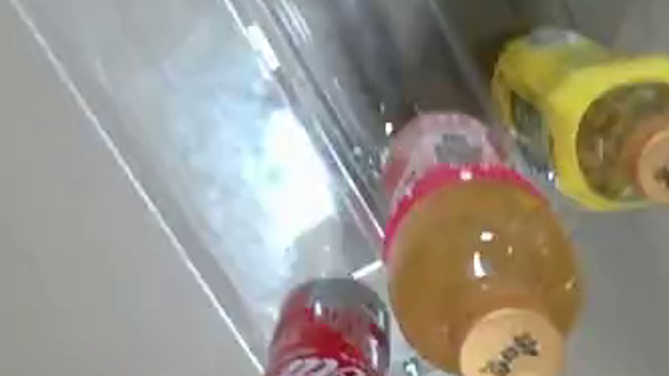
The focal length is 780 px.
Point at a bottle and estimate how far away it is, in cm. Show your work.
Position in the image: (483, 272)
Opposite edges: (384, 256), (573, 256)
Size in pixels = 573 − 384 = 189 px
Physical size ≈ 6.3 cm
Depth = focal length × physical size ÷ size in pixels = 780 × 6.3 ÷ 189 = 26.0 cm
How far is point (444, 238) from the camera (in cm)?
25.6
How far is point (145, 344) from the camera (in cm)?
54.8
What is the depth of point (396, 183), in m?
0.364
